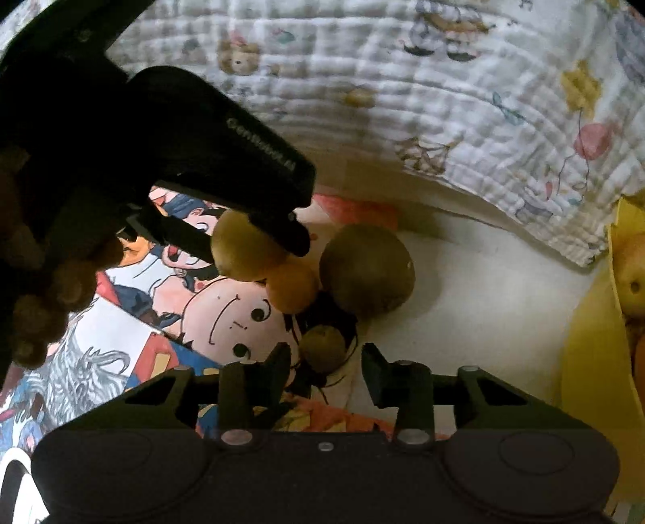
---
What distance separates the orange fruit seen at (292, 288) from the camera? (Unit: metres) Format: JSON {"answer_m": 0.181}
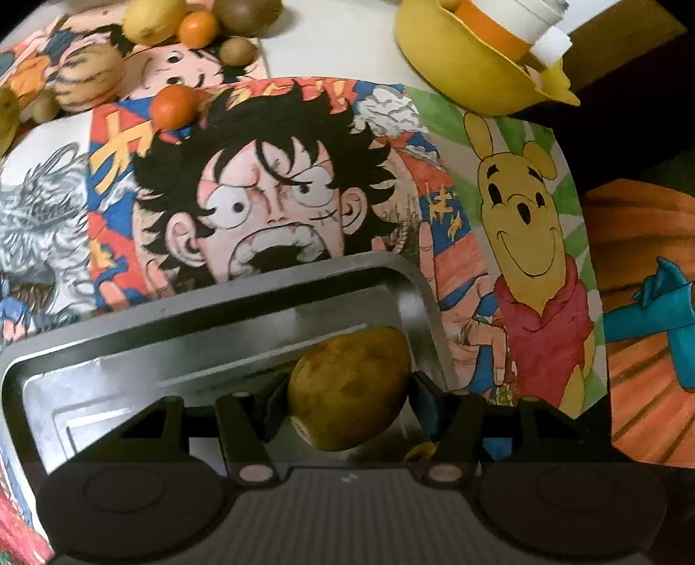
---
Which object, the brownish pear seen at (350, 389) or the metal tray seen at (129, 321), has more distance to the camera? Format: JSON {"answer": "metal tray"}
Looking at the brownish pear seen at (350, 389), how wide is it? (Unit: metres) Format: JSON {"answer_m": 0.054}
